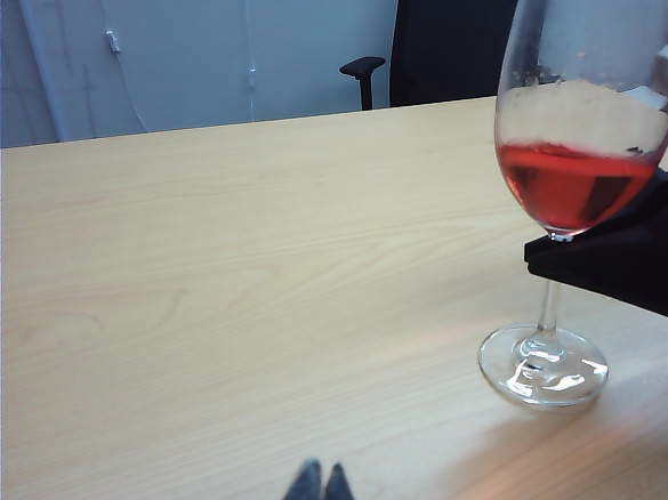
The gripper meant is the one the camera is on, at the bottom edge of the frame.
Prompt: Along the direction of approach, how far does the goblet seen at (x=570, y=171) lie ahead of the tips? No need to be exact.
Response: Roughly 0.15 meters.

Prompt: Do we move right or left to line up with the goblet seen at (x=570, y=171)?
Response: For the goblet seen at (x=570, y=171), it's right.

